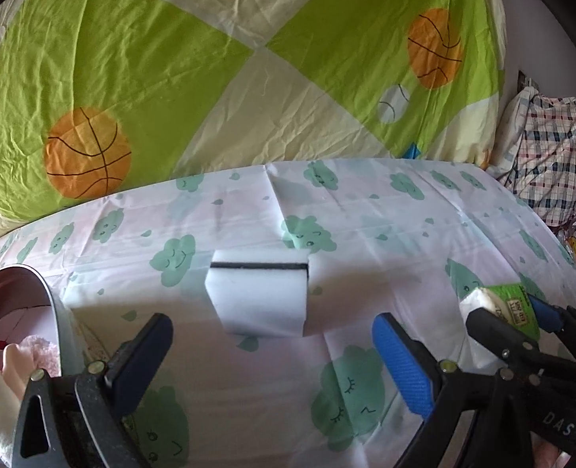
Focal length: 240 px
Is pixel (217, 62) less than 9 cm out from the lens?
no
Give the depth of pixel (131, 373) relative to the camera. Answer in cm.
6.2 cm
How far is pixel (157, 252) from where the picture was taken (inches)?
8.2 in
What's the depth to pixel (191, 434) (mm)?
95 mm
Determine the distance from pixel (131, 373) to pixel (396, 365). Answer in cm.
10.2 cm
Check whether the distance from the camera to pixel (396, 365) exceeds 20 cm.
no
